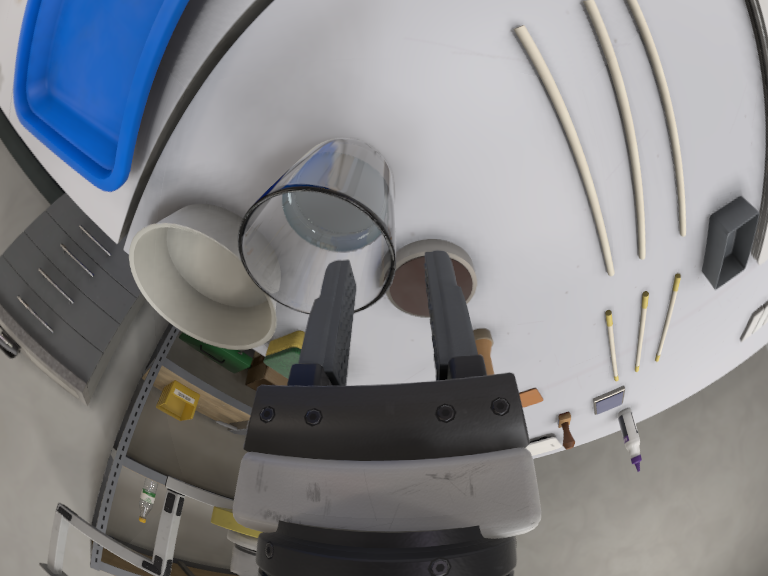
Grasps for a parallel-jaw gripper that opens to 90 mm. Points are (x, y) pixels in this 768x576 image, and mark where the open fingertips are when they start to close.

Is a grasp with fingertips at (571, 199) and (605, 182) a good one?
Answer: Yes

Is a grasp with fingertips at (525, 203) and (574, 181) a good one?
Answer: No

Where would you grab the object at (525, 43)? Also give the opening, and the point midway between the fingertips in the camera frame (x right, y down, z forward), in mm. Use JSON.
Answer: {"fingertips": [[569, 183], [599, 167]], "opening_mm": 30, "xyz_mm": [153, -85, 176]}

